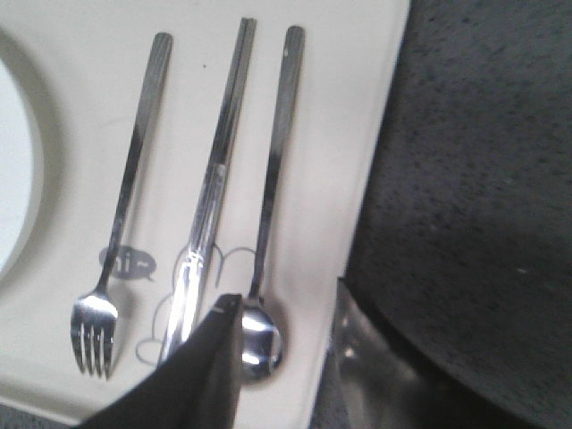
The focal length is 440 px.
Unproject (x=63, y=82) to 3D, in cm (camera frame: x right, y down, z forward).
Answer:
(-12.1, -6.7, 24.5)

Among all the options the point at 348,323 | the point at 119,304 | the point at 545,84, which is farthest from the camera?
the point at 119,304

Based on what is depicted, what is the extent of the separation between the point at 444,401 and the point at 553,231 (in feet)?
0.572

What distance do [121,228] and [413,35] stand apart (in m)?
0.179

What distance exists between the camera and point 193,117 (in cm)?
23.4

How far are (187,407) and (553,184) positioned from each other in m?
0.203

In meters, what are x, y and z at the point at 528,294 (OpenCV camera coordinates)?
(0.115, 0.042, 0.208)

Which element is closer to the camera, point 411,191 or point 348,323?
point 348,323

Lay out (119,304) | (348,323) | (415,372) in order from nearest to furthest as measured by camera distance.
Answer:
(415,372) → (348,323) → (119,304)

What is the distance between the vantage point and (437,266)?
214 millimetres

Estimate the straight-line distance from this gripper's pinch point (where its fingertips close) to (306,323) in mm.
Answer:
109

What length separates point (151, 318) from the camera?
0.234 m

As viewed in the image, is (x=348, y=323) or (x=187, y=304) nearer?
(x=348, y=323)

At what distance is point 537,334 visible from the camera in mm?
207

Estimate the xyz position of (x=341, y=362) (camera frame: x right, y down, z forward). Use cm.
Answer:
(1.4, 3.9, 10.9)

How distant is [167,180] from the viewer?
235 millimetres

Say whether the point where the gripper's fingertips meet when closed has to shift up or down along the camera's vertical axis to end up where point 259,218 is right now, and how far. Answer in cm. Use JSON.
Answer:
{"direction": "up", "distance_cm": 2.5}

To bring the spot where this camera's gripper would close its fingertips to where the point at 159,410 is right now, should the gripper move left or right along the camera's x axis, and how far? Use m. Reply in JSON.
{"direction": "left", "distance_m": 0.021}

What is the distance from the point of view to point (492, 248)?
211 mm

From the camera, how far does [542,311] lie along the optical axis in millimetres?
207

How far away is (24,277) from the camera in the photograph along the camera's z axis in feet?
0.803

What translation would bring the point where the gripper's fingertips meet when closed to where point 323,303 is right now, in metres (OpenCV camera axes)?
(0.017, 0.018, 0.103)

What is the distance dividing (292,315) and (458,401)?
0.525 ft

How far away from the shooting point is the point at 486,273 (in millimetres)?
211

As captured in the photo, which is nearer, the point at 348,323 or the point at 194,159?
the point at 348,323

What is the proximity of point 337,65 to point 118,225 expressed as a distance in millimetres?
142

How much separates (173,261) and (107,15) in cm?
13.9
